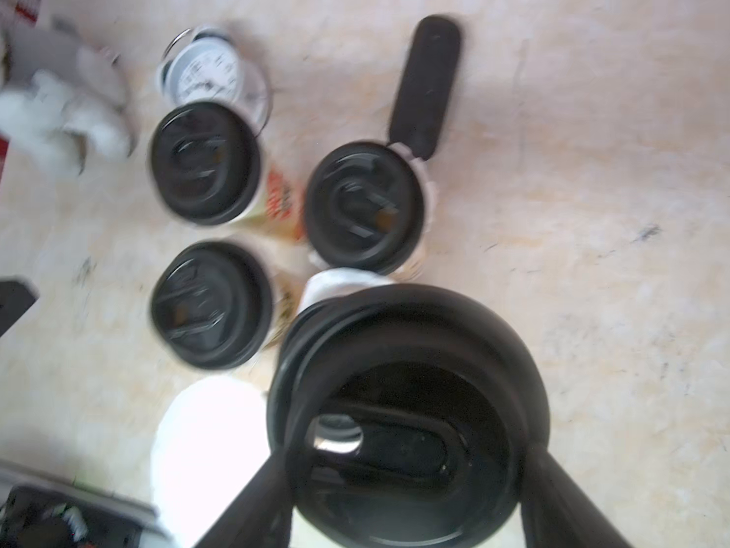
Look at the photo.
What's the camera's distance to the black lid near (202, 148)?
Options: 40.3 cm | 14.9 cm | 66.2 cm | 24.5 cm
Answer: 24.5 cm
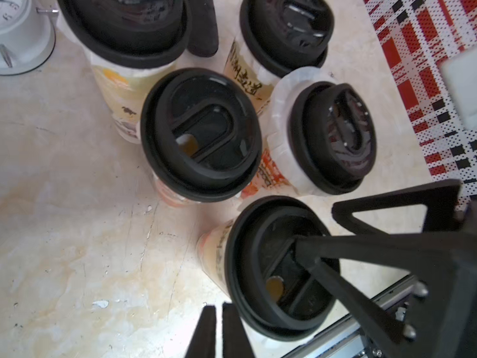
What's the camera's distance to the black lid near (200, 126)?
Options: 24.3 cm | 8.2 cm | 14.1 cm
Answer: 14.1 cm
